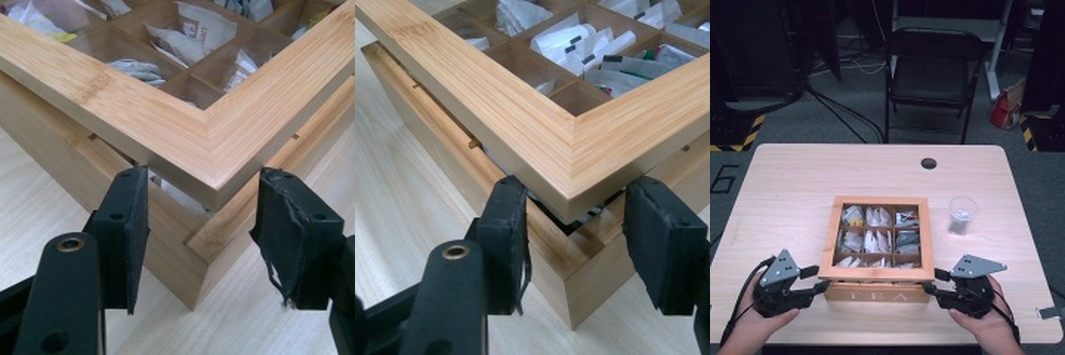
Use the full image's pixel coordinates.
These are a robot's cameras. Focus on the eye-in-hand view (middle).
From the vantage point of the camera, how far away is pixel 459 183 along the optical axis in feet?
0.685

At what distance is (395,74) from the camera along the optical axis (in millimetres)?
208

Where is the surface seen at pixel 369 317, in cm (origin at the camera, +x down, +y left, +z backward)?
(2.6, 3.0, -6.1)

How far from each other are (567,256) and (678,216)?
0.172 ft

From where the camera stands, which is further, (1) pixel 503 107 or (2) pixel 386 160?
(2) pixel 386 160

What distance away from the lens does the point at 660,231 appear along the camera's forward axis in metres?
0.072

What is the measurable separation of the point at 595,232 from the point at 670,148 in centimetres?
3.7

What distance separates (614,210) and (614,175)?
1.06 inches

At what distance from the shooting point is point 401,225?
226mm

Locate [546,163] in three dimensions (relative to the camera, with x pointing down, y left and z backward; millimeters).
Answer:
(-4, -4, -82)

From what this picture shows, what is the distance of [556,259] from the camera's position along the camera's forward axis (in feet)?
0.379

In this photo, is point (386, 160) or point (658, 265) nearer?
point (658, 265)

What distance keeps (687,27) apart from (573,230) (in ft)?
0.529

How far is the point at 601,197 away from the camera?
85 millimetres

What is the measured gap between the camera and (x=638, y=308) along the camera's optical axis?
17.0 cm

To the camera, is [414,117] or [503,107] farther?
[414,117]

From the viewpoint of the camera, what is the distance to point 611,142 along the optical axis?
0.284 feet
